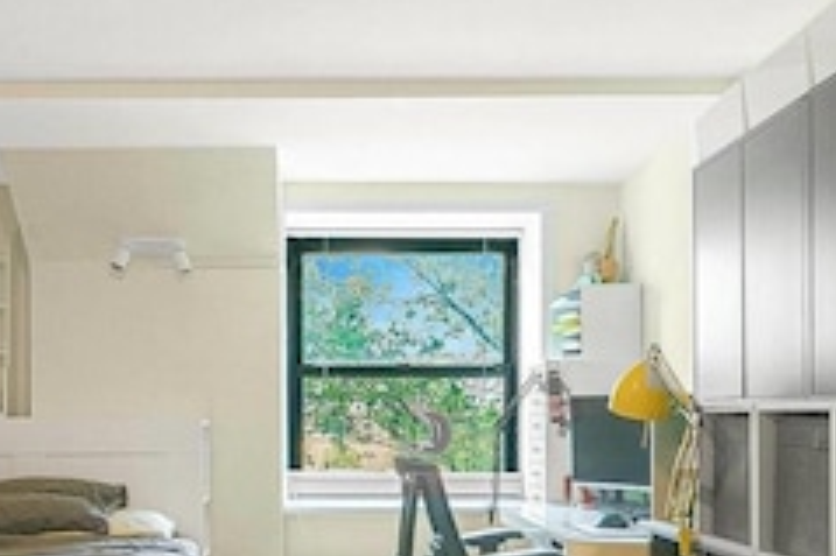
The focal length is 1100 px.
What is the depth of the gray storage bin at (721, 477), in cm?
292.4
